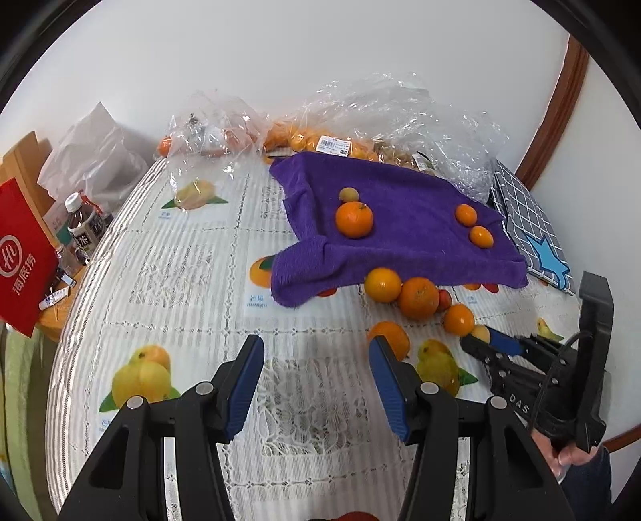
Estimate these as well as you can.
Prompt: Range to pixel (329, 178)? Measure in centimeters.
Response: 34.1

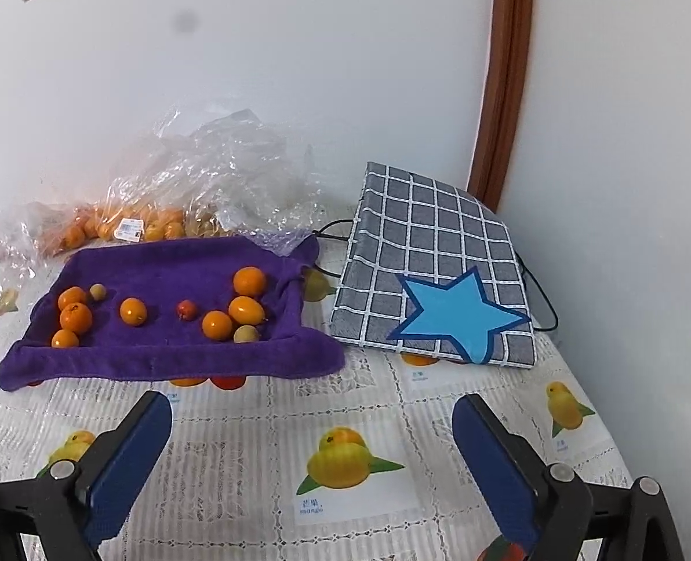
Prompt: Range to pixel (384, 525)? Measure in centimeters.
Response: 22.4

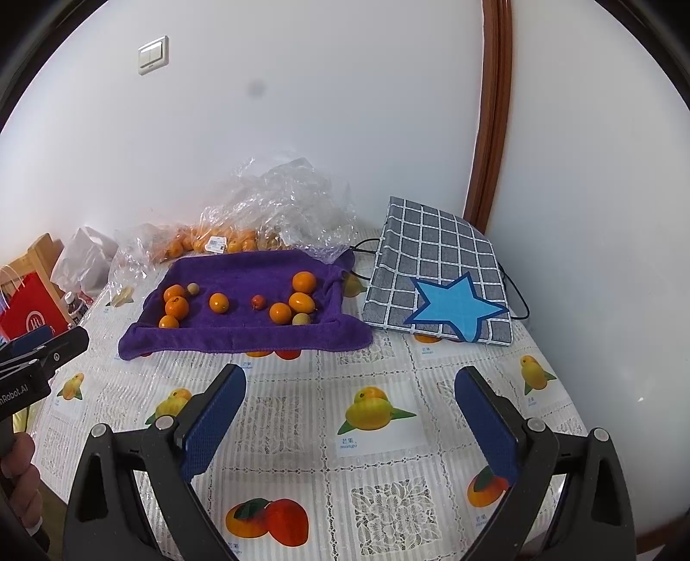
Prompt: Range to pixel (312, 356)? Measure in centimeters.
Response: 34.6

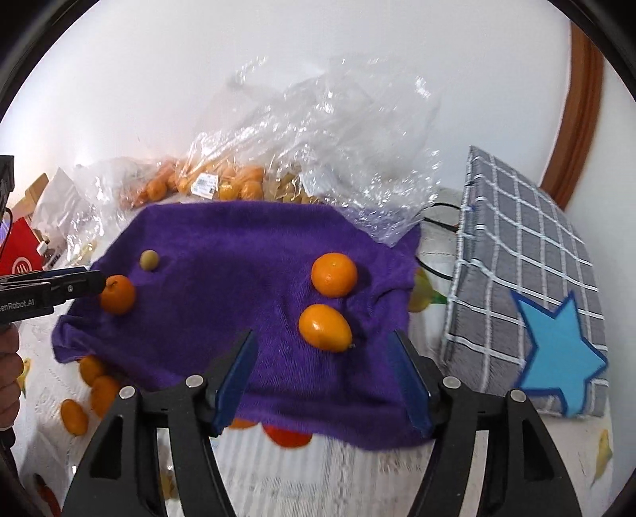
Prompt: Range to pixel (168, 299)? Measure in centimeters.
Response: 20.9

